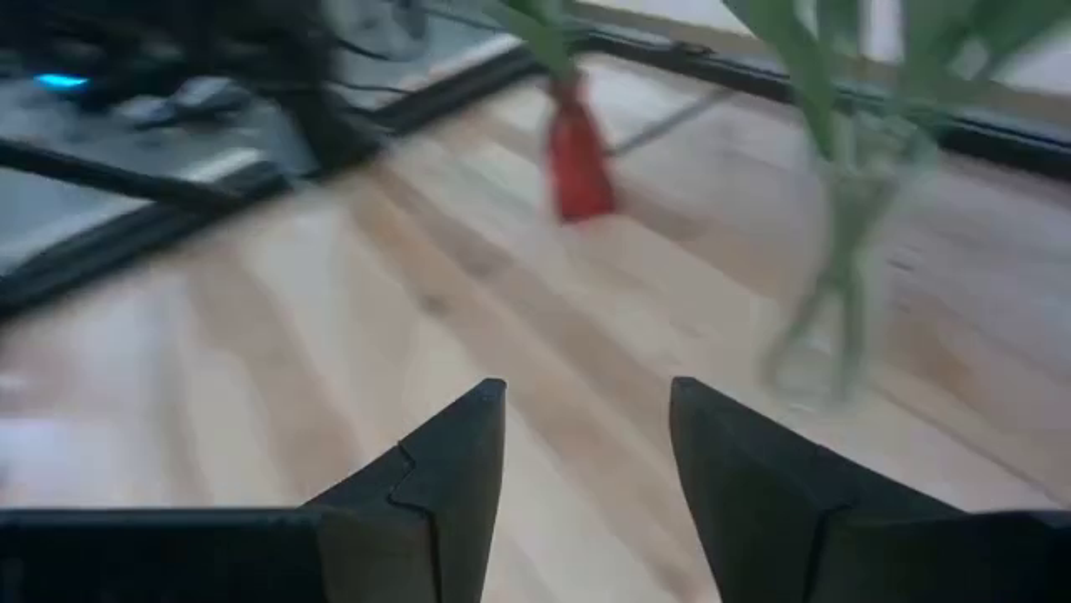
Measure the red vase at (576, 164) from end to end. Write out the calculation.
Real span ≈ 11.0 cm
Edge pixels: (559, 81), (588, 217)
Span in pixels = √((588 − 559)² + (217 − 81)²) = 139 px
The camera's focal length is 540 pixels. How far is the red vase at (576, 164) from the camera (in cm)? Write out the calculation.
Distance = focal length × real span / span in pixels = 540 × 11.0 / 139 = 42.7 cm
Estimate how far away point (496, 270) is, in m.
0.428
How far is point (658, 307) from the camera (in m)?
0.367
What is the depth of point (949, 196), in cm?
39.0
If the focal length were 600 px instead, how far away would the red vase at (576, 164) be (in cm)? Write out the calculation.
Distance = focal length × real span / span in pixels = 600 × 11.0 / 139 = 47.5 cm
